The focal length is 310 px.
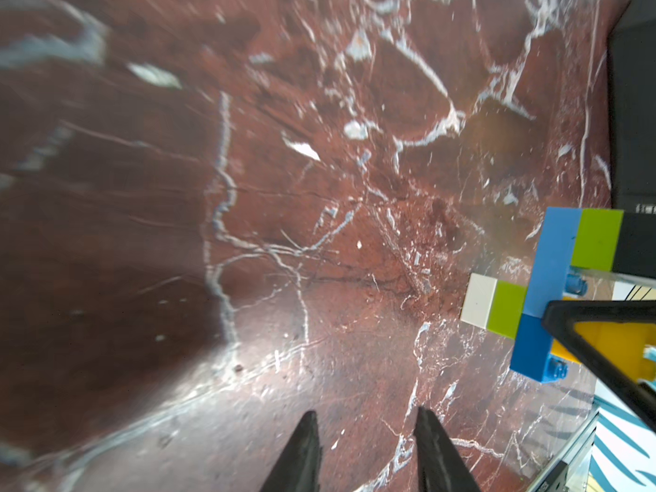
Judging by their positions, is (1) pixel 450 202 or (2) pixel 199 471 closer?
(2) pixel 199 471

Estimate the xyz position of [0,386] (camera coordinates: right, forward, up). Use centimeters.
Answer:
(-7.9, 8.8, -3.2)

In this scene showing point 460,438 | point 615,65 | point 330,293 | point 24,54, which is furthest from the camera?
point 615,65

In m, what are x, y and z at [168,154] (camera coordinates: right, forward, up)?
(-0.046, 0.100, 0.025)

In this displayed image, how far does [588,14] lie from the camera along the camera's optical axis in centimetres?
26.8

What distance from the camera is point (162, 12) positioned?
0.308ft

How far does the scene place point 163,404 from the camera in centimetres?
10.9

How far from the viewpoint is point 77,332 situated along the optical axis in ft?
0.309

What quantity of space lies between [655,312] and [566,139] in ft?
0.700

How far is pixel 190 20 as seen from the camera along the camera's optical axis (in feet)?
0.321

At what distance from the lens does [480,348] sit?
0.232m

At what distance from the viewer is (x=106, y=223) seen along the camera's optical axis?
0.094m

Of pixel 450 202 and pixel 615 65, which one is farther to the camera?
pixel 615 65

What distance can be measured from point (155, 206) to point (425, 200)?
127 millimetres

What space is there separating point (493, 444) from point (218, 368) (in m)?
0.279

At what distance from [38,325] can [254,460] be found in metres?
0.086

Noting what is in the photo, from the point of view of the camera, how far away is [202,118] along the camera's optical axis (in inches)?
4.07

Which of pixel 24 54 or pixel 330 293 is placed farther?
pixel 330 293

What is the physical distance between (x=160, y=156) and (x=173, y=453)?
9.1 centimetres

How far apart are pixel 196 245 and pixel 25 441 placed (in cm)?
6.2

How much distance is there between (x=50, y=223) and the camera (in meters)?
0.088

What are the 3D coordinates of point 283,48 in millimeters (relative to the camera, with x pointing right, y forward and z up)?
(-15, 114, 65)

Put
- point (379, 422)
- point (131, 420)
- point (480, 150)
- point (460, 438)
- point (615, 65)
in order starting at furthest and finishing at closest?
point (615, 65) → point (460, 438) → point (480, 150) → point (379, 422) → point (131, 420)
